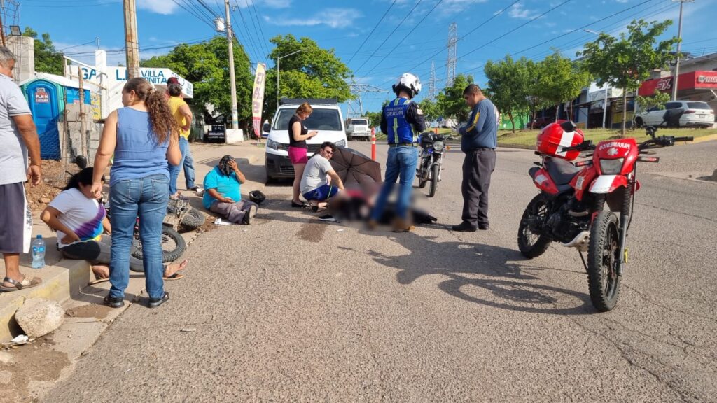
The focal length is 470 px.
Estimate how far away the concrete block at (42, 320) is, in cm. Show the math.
Edges: (14, 316), (64, 316)
Physical span ≈ 34.4 cm
Span in pixels = 64 - 14 = 50 px
Depth = focal length × physical span / span in pixels = 470 × 34.4 / 50 = 323.4 cm
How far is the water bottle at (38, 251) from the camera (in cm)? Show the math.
Edges: (39, 234), (38, 268)
Physical span ≈ 29.7 cm
Span in pixels = √((39 - 38)² + (268 - 234)²) = 34 px
Depth = focal length × physical span / span in pixels = 470 × 29.7 / 34 = 410.6 cm
